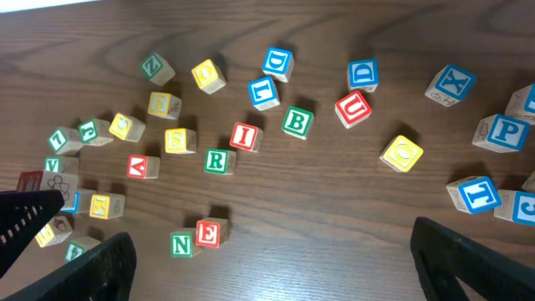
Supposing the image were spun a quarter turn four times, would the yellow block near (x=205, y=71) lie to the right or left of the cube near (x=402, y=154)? Left
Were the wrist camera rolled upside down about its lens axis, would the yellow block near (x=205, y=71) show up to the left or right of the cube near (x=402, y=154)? Right
